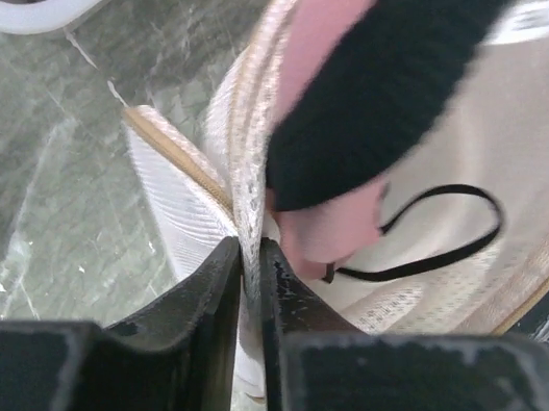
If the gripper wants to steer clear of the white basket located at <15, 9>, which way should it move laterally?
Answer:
right
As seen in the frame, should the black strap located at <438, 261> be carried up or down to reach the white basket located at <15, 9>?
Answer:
up
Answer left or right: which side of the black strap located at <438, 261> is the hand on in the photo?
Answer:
left
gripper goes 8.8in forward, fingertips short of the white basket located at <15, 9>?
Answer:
No
